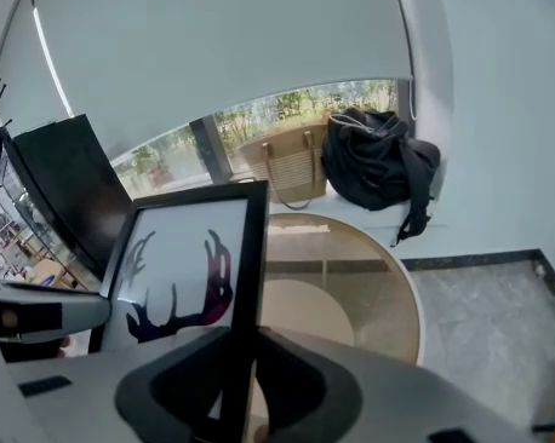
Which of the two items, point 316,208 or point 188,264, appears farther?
point 316,208

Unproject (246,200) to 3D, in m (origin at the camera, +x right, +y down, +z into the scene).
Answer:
(-0.024, -0.017, 0.140)

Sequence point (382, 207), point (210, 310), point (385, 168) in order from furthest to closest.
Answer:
point (382, 207), point (385, 168), point (210, 310)

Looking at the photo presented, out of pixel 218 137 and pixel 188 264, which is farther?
pixel 218 137

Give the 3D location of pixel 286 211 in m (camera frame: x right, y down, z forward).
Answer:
(0.034, -0.038, 0.681)

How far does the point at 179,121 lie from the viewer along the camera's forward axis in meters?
0.670

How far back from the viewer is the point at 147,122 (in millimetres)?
672

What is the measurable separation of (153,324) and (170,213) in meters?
0.095

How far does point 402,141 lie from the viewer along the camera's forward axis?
471mm

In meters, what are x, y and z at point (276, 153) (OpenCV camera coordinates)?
(0.002, -0.233, 0.611)

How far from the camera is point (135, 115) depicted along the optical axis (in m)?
0.649

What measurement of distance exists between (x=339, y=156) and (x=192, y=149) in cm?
99.9

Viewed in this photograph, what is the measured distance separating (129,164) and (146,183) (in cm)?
22.0

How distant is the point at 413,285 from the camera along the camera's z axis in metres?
0.296

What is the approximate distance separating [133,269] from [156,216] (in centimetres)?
5.3

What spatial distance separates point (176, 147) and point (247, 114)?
587 millimetres

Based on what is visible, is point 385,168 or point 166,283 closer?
point 166,283

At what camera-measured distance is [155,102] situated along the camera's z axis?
616mm

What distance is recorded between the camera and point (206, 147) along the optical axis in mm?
783

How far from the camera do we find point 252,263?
4.73 inches

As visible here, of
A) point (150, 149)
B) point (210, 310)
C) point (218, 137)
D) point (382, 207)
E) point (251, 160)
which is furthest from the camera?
point (150, 149)

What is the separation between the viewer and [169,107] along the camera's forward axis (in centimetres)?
63.1

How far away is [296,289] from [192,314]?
52.9cm
